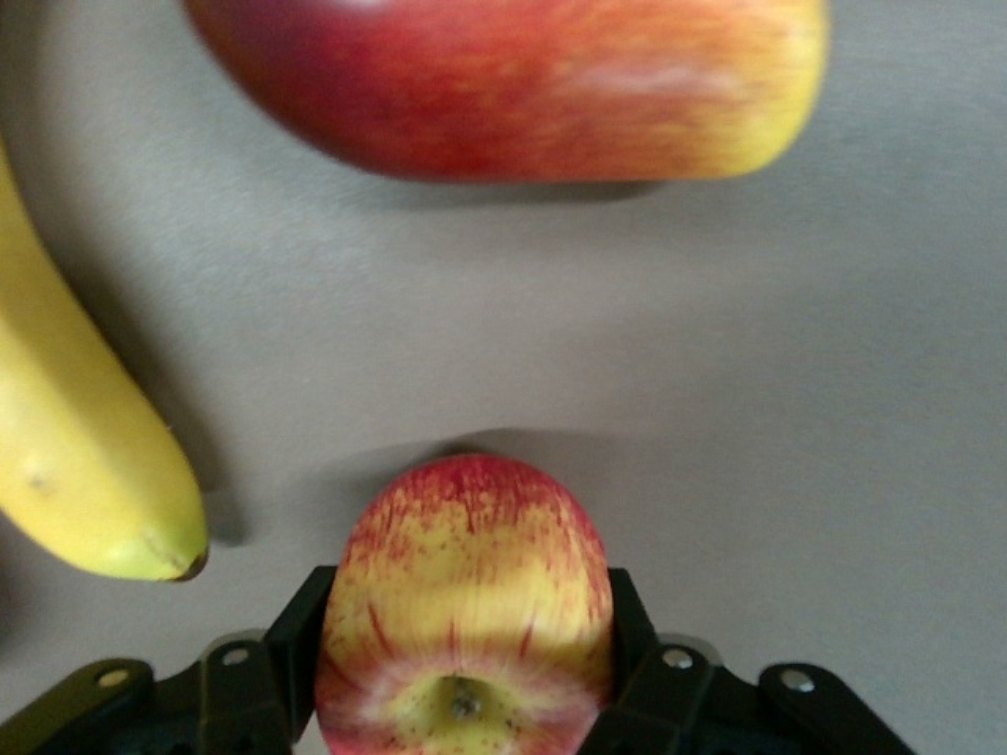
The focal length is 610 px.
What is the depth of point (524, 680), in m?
0.115
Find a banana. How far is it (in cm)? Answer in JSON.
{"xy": [99, 486], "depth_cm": 14.4}
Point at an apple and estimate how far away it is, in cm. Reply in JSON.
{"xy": [466, 625], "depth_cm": 11.3}
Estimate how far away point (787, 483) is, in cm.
17.5
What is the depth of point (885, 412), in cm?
16.9
